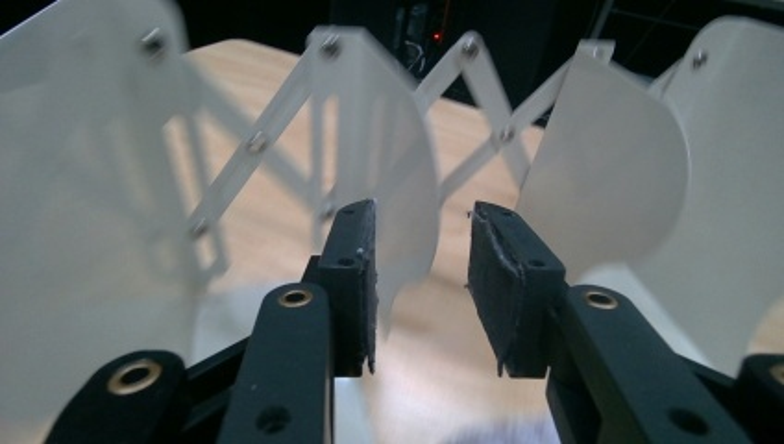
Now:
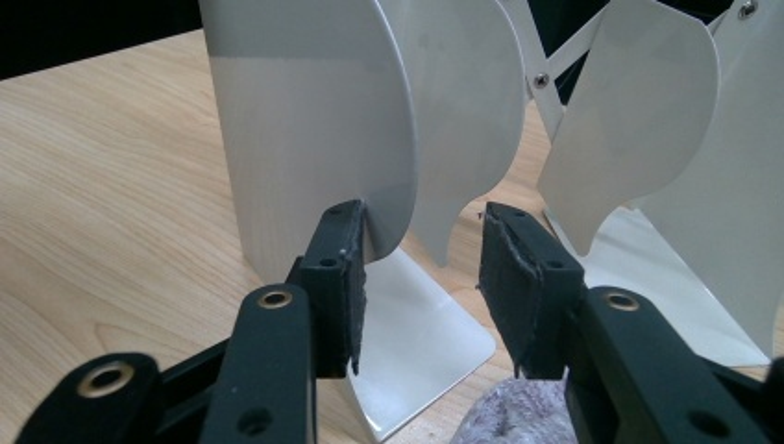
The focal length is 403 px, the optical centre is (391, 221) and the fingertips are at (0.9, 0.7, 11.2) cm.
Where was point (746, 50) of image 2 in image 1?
[703, 92]
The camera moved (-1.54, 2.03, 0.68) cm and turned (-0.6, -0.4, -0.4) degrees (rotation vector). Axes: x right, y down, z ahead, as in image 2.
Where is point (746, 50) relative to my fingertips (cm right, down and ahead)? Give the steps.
Same point in image 1: (703, 92)
Lens distortion: small
With the camera's turn undone = (703, 92) rotated by (0.6, 0.4, 0.4) degrees = (710, 89)
Parallax in y = 89 - 50 = 39 px
Pixels from centre = 89 - 221 = -132 px
Depth = (focal length * move down - pixels from centre * move ahead) / parallax = (403 * 2.03 - (-132) * 0.68) / 39 = (818.09 - (-89.76)) / 39 = 907.85 / 39 = 23.3 cm
Right of the camera ~ 20.7 cm
Down from the camera ~ -10.0 cm
Offset = (right, down, depth) - fingertips = (20.7, -10.0, 23.3) - (0.9, 0.7, 11.2) = (19.8, -10.7, 12.1) cm
Would closing now pinch that exact spot? no
